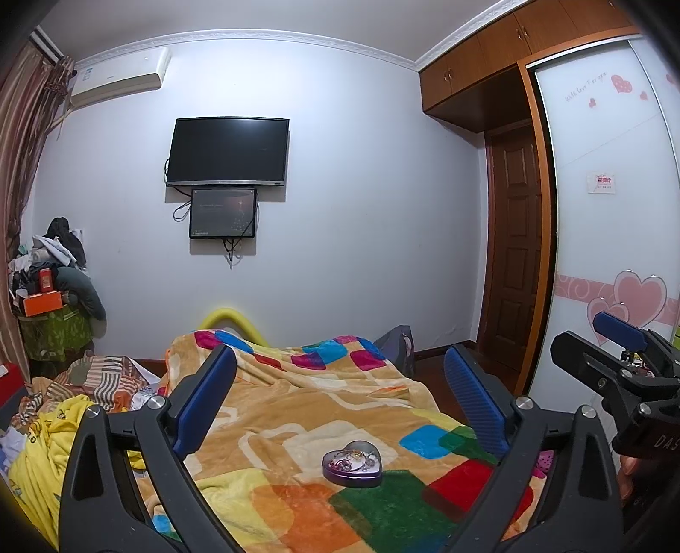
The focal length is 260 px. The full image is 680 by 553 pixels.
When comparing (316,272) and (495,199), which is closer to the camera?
(316,272)

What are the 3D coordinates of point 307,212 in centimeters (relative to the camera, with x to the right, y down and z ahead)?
(-20.0, -39.8, 159.0)

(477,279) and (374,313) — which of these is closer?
(374,313)

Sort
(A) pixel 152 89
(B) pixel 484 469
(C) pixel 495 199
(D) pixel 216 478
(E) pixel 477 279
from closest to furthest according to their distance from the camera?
1. (D) pixel 216 478
2. (B) pixel 484 469
3. (A) pixel 152 89
4. (C) pixel 495 199
5. (E) pixel 477 279

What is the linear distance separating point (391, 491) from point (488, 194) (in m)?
2.322

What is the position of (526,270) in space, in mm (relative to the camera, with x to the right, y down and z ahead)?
(1428, -41, 1648)

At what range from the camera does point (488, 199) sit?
1974 millimetres

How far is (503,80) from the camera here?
40.71 inches

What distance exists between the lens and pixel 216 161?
1.292m

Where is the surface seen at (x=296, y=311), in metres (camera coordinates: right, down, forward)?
(-0.278, 0.221, 1.648)

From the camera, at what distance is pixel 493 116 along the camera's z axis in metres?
1.534

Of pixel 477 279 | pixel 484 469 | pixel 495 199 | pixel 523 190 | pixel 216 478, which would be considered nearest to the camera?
pixel 216 478

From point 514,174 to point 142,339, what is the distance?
2993 millimetres

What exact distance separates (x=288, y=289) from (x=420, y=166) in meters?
1.317

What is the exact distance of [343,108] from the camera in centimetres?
155.9

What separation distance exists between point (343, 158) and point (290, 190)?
0.415m

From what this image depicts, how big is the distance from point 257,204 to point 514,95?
1864 millimetres

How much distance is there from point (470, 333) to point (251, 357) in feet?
6.991

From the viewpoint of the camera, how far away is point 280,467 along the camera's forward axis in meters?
0.358

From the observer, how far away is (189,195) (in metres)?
1.328

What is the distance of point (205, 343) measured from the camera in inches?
29.21

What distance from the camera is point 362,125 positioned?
1.623 metres

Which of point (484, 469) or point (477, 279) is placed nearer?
point (484, 469)
